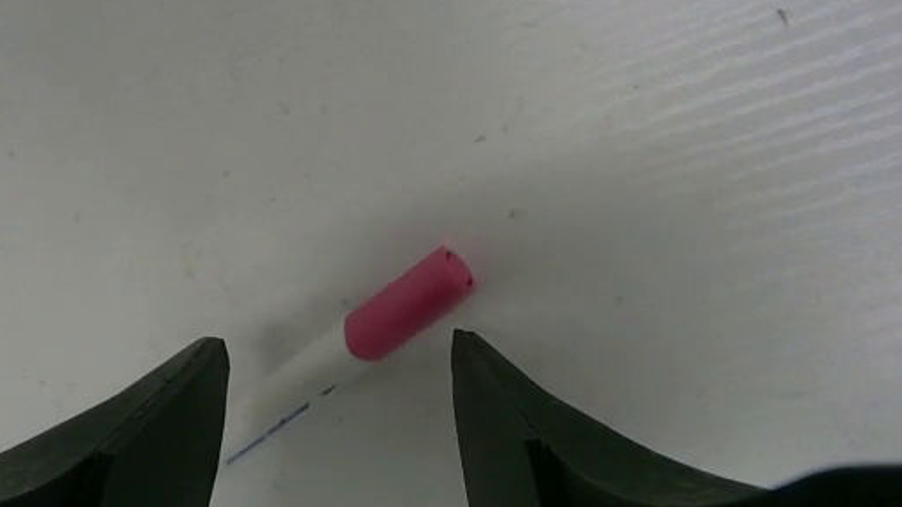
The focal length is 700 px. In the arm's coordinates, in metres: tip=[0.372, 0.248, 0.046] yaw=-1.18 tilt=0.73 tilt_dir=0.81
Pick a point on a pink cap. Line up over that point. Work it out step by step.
Pink cap: at (432, 288)
Going straight down, the gripper lands at: (356, 333)
Offset right in the image: about 0.017 m
Offset up in the image: about 0.012 m
Image right, in the arm's axes = (cos(yaw), sin(yaw)) = (cos(-1.18), sin(-1.18)) = (0.381, -0.925)
Image up, in the arm's axes = (-sin(yaw), cos(yaw)) = (0.925, 0.381)
Move = offset right * image right + offset up * image up = 0.017 * (0.381, -0.925) + 0.012 * (0.925, 0.381) = (0.018, -0.011) m
New position = tip + move = (0.372, 0.248) + (0.018, -0.011) = (0.390, 0.237) m
Distance to move = sqrt(0.018^2 + (-0.011)^2) = 0.021 m
Lined up to begin with (within 0.02 m)? 0.021 >= 0.02, so no
